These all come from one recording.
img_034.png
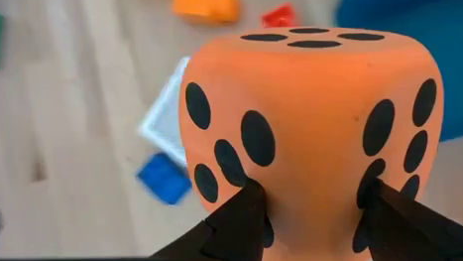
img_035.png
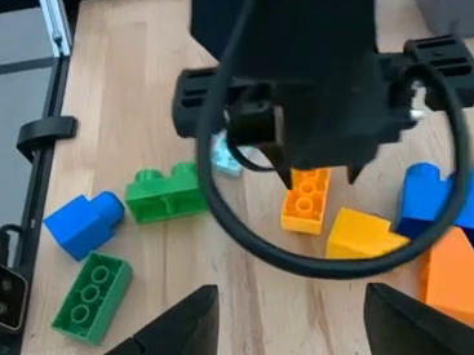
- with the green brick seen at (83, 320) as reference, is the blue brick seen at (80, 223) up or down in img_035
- up
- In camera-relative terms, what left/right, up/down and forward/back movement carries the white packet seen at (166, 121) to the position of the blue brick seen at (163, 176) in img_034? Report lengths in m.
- left 0.004 m / down 0.054 m / forward 0.002 m
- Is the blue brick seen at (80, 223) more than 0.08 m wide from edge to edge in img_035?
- no
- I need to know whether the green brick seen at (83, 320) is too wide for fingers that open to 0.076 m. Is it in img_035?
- no
